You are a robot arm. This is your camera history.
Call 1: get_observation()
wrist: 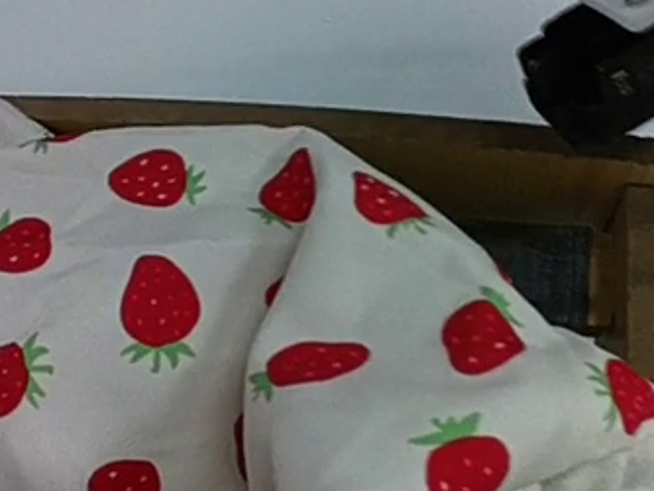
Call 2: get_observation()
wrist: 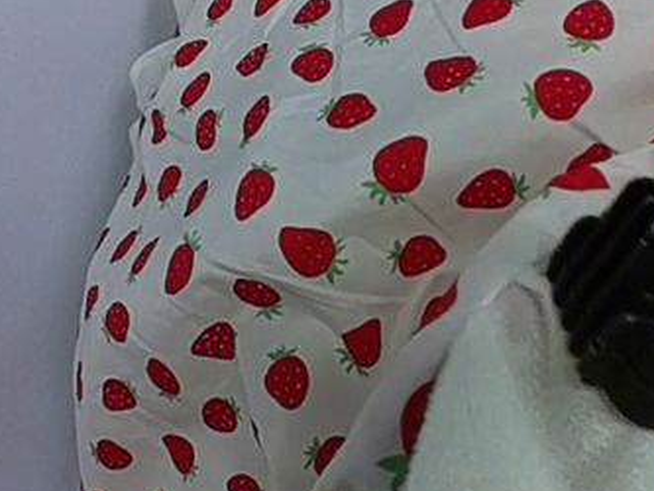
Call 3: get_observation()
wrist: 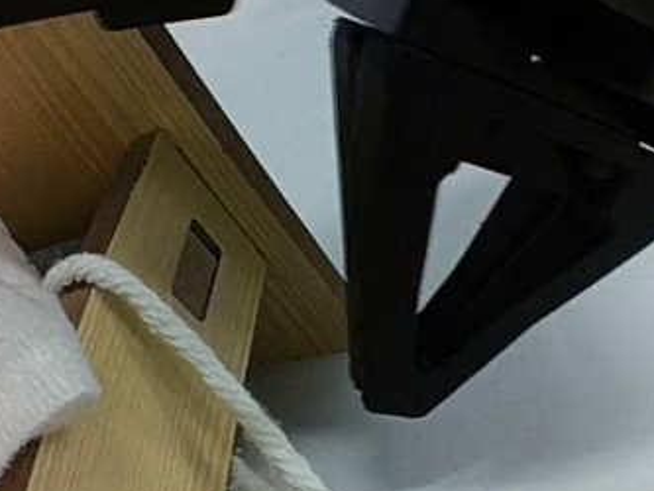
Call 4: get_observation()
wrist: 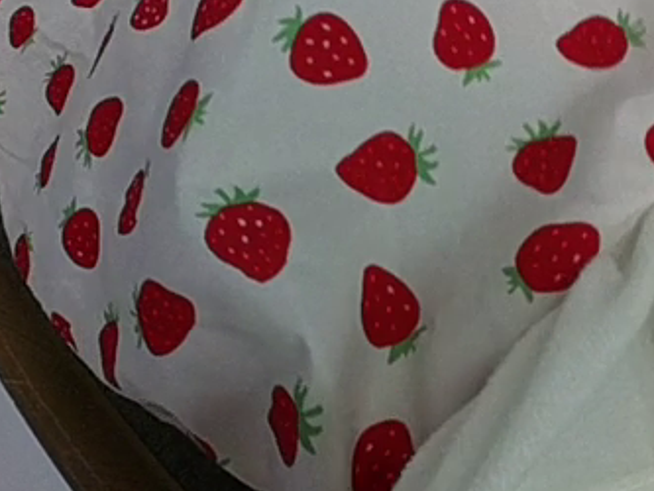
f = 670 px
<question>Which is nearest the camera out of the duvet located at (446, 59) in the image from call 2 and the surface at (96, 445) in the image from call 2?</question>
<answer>Should be the duvet located at (446, 59) in the image from call 2.</answer>
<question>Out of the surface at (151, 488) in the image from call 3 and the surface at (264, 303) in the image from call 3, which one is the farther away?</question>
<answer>Looks like the surface at (264, 303) in the image from call 3.</answer>
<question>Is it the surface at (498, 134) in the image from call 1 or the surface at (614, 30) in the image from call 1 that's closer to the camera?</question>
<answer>The surface at (614, 30) in the image from call 1 is closer to the camera.</answer>
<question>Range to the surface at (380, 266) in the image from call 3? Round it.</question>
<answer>It's 11 centimeters away.</answer>
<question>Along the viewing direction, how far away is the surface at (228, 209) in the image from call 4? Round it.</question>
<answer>Its depth is about 13 centimeters.</answer>
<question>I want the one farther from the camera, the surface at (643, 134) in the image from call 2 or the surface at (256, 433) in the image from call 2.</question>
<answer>It's the surface at (256, 433) in the image from call 2.</answer>
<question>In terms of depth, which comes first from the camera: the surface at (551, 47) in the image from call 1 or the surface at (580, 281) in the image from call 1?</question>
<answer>That's the surface at (551, 47) in the image from call 1.</answer>
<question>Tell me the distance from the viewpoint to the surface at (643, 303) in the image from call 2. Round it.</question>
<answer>I'd say 8 centimeters.</answer>
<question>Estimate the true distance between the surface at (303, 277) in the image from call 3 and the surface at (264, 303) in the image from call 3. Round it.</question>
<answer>About 2 centimeters.</answer>
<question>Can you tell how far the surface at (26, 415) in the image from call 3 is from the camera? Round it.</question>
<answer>8 centimeters, roughly.</answer>
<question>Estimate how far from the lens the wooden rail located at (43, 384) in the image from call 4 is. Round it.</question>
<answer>Its depth is about 21 centimeters.</answer>
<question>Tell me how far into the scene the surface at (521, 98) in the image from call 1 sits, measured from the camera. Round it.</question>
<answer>I'd estimate 31 centimeters.</answer>
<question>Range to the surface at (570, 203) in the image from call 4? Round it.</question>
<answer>The depth is 13 centimeters.</answer>
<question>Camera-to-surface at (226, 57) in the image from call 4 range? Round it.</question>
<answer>Somewhere near 14 centimeters.</answer>
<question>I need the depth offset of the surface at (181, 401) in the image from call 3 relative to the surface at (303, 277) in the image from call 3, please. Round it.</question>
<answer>Something like -5 centimeters.</answer>
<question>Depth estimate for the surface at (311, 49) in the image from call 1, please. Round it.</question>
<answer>Close to 35 centimeters.</answer>
